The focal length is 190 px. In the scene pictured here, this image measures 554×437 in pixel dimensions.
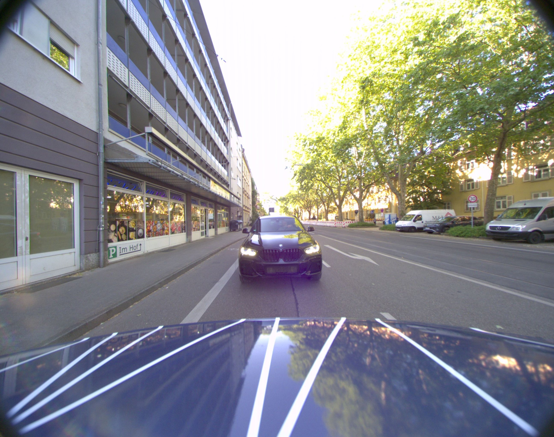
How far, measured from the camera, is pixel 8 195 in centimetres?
382

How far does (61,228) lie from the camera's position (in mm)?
4798

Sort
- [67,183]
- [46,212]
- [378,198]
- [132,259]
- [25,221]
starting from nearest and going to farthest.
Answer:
[25,221]
[46,212]
[67,183]
[132,259]
[378,198]

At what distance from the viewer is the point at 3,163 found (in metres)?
3.66

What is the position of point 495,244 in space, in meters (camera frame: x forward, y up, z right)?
(12.07, -1.45, 13.48)

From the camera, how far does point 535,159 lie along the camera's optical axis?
20.4 metres

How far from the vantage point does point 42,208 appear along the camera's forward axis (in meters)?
4.40

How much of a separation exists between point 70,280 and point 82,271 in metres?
0.38

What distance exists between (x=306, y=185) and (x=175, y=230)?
38.4 meters

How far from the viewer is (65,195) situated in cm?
490

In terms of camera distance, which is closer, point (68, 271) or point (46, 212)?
point (46, 212)

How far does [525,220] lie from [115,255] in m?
20.1

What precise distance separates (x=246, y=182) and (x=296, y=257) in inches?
1610

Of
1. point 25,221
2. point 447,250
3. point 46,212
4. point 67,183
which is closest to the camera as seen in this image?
point 25,221

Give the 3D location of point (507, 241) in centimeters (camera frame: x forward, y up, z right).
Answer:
(1279, -134, 1509)

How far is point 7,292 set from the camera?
12.3 ft

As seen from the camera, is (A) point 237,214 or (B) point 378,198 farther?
(B) point 378,198

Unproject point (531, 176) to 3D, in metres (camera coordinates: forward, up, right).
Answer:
(20.75, 4.73, 27.07)

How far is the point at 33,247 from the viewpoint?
422cm

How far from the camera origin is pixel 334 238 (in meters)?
15.8

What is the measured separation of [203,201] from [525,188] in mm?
33460

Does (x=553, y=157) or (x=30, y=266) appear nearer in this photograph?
(x=30, y=266)

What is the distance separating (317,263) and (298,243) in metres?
0.67
